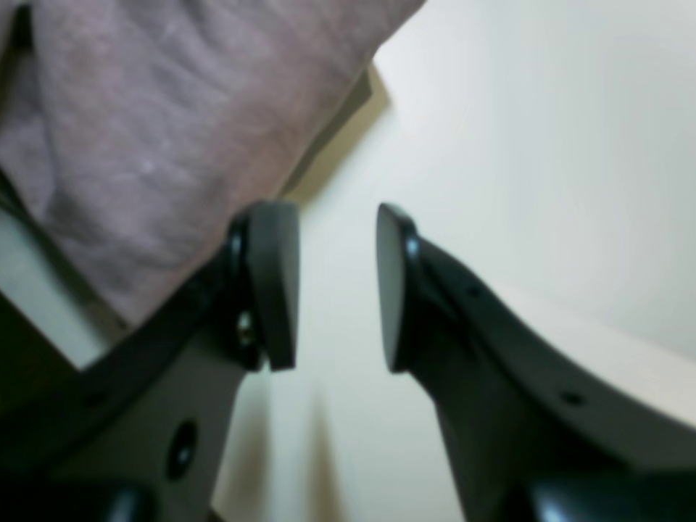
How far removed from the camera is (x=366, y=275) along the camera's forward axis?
0.686 feet

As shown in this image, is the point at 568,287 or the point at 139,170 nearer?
the point at 139,170

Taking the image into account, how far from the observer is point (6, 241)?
175 millimetres

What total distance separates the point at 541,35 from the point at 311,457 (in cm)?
27.4

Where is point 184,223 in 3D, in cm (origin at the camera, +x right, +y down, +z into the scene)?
(-6.3, -1.4, 15.2)

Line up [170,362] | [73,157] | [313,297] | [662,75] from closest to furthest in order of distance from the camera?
1. [170,362]
2. [73,157]
3. [313,297]
4. [662,75]

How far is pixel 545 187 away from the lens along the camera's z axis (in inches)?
9.24

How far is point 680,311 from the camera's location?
24.7 centimetres

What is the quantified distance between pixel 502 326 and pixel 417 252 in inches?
1.00

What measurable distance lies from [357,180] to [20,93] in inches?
6.20

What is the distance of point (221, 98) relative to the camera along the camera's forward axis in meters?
0.147

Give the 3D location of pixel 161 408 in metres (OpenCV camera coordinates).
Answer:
(-0.029, 0.023, 0.061)

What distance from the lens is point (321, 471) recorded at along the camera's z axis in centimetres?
19.6

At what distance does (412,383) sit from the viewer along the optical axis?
0.688 feet

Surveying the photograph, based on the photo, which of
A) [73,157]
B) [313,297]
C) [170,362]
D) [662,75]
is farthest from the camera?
[662,75]

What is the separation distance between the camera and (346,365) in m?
0.203

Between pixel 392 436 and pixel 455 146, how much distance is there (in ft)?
0.527

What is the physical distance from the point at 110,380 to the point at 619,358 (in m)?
0.265

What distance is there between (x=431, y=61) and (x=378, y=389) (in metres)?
0.184

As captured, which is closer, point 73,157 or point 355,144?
point 73,157

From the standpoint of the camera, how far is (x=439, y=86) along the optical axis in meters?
0.227

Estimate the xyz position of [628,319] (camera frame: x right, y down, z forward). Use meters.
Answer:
(0.165, 0.034, 0.239)
